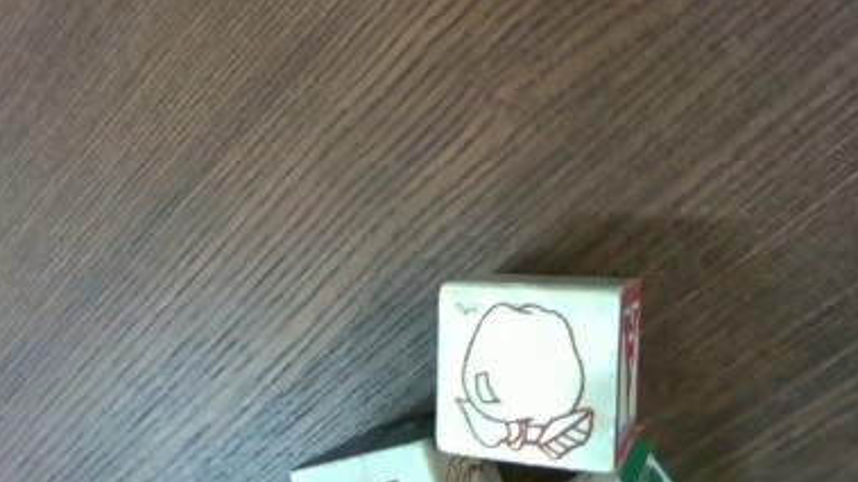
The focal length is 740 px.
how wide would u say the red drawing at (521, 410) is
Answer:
Roughly 2.0 cm.
